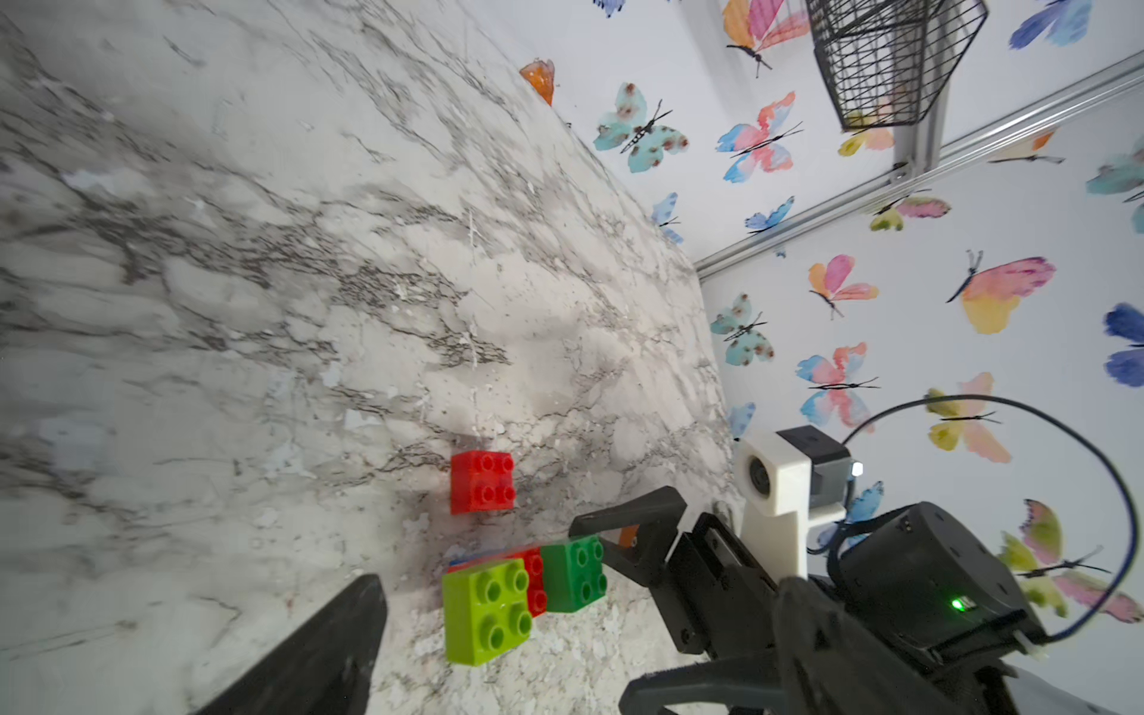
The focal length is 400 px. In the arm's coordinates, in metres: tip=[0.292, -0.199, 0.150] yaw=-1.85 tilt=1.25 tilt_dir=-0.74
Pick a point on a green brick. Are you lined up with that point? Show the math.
Green brick: pixel (486, 591)
Where the gripper would land if lowered vertically: (310, 606)
Offset right in the picture ≈ 0.040 m
Offset up in the picture ≈ 0.005 m
Picture right, in the arm's axes = (cos(yaw), sin(yaw)) = (cos(-1.85), sin(-1.85)) = (-0.276, -0.961)
Picture up, in the arm's axes = (-sin(yaw), cos(yaw)) = (0.961, -0.276)
Move = offset right × picture right + offset up × picture up = 0.040 × (-0.276, -0.961) + 0.005 × (0.961, -0.276) = (-0.006, -0.040) m
Goal = tip + move = (0.292, -0.199) + (-0.006, -0.040) = (0.286, -0.239) m
Length of the move = √((-0.006)² + (-0.040)²) = 0.040 m
Lined up (within 0.02 m)? 0.040 ≥ 0.02, so no
